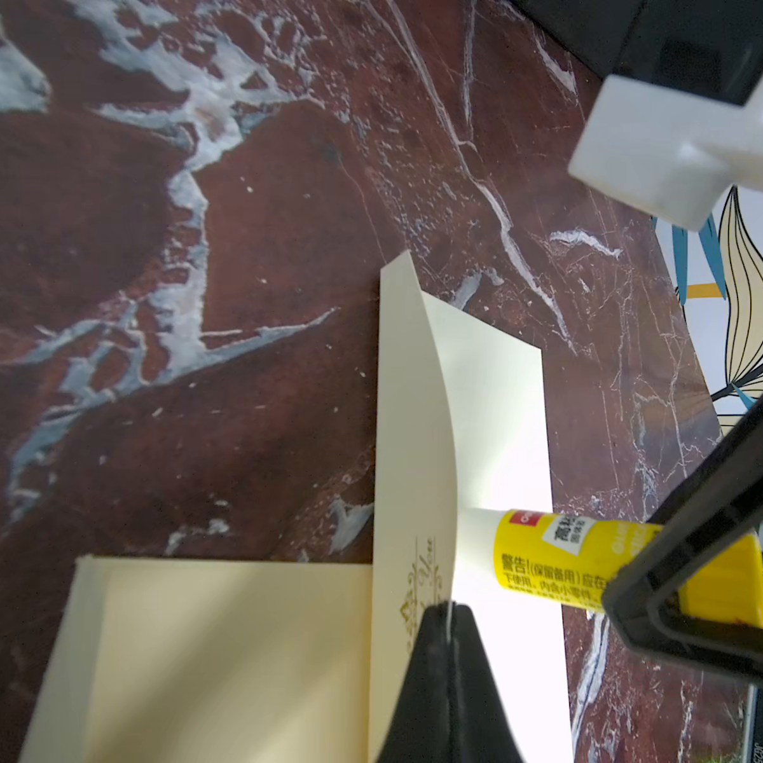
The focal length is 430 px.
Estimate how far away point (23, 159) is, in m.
0.10
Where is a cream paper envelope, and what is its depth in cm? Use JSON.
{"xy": [207, 663], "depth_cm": 10.2}
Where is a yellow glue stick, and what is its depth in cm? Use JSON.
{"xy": [559, 554], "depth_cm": 12.8}
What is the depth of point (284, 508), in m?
0.12
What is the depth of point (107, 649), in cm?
9.0
